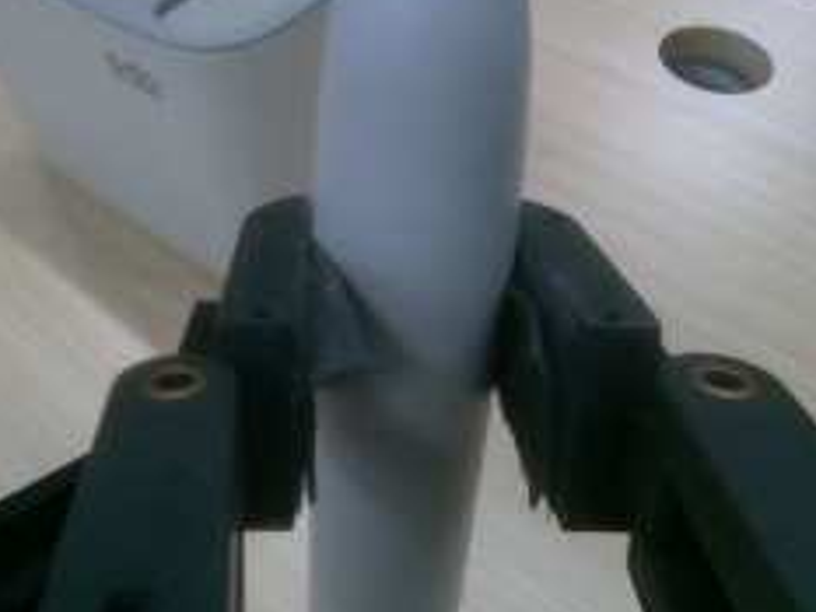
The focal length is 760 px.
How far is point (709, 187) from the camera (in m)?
0.305
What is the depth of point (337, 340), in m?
0.083
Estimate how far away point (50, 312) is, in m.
0.275
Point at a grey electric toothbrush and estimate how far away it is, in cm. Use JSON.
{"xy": [418, 117], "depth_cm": 7.9}
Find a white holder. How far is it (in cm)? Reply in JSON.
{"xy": [117, 12], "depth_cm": 19.7}
